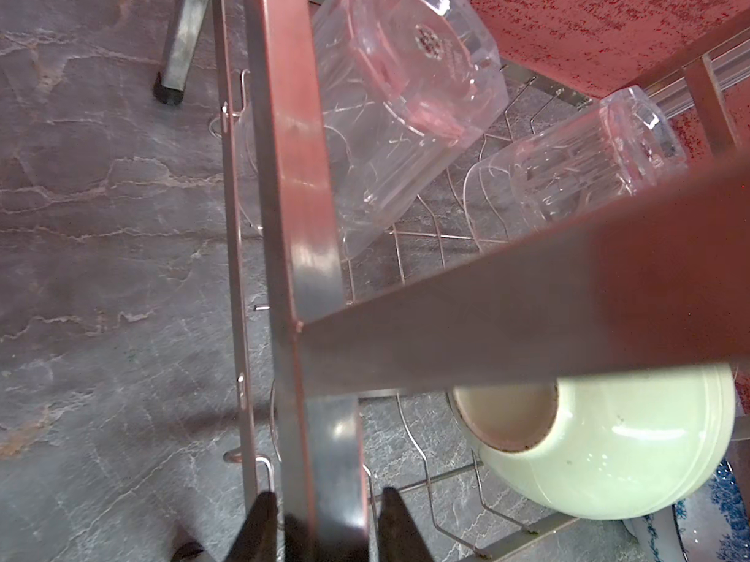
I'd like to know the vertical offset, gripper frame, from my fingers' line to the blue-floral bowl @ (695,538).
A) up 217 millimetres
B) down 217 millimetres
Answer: B)
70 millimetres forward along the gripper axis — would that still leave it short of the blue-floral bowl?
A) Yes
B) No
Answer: A)
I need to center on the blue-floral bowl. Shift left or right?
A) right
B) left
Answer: A)
